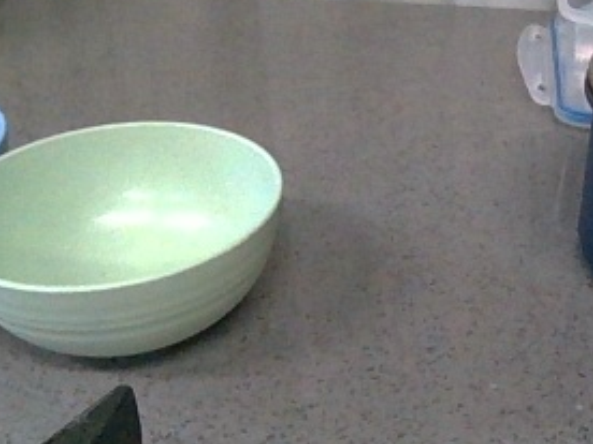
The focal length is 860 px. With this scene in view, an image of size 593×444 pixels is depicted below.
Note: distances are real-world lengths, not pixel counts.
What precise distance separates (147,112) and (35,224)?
18.9cm

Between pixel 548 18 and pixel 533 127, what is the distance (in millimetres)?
232

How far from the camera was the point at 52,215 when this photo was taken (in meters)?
0.413

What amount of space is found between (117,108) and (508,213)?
28.1cm

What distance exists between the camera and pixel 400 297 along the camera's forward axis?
1.264 feet

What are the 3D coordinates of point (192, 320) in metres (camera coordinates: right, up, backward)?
(-0.040, -0.038, -0.341)

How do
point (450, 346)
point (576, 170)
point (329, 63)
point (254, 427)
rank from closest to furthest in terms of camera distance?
point (254, 427) < point (450, 346) < point (576, 170) < point (329, 63)

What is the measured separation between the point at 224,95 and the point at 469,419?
0.346m

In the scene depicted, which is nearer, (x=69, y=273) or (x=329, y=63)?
(x=69, y=273)

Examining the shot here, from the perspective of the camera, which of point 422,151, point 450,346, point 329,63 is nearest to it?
point 450,346

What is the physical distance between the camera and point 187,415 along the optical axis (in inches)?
13.00

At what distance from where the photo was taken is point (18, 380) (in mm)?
355

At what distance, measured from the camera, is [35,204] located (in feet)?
1.335

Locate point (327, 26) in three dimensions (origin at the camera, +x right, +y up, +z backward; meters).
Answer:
(0.027, 0.164, -0.720)

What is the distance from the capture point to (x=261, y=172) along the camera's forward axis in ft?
1.256

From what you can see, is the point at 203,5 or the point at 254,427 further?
the point at 203,5

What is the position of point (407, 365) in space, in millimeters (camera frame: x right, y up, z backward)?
(45, -58, -344)

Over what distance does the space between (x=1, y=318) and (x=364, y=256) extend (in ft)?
0.541

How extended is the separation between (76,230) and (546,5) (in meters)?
0.494

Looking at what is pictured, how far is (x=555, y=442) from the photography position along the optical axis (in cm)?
30.2

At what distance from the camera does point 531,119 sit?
543 millimetres

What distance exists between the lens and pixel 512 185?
1.538ft

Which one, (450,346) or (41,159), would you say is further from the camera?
(41,159)
